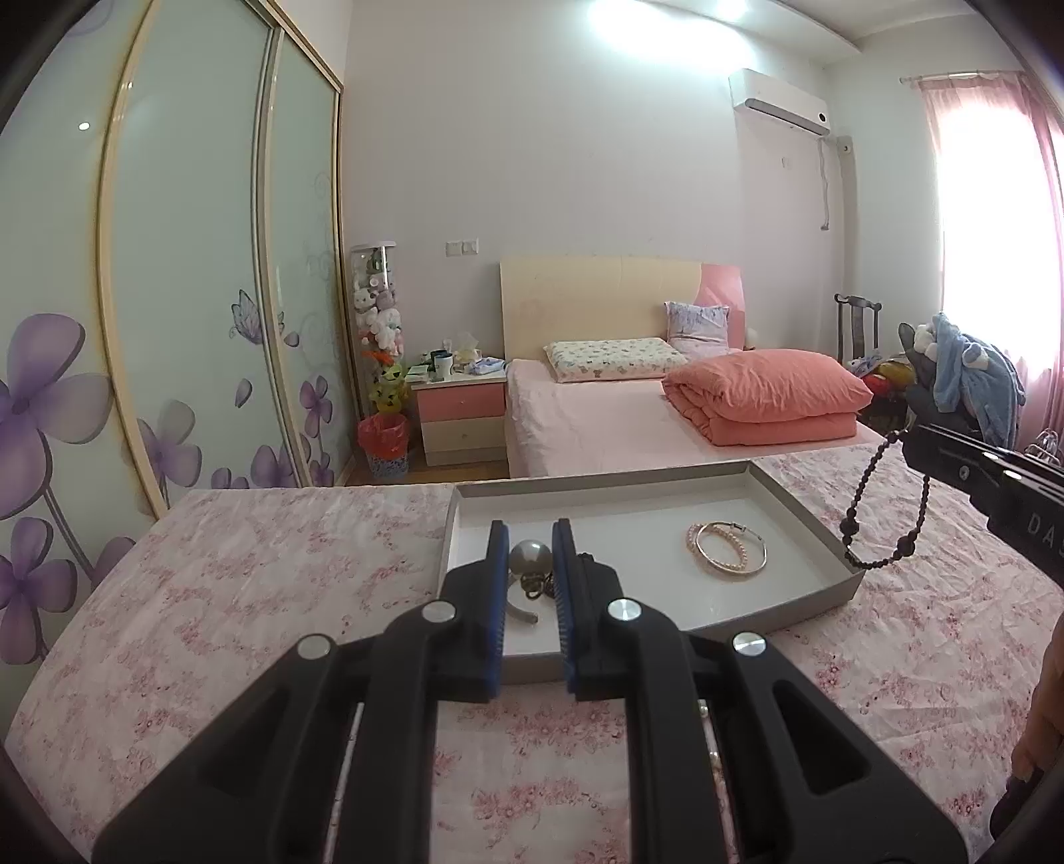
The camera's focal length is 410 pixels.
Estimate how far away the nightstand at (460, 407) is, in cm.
213.2
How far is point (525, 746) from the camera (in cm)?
18.1
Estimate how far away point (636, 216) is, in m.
2.08
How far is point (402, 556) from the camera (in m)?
0.34
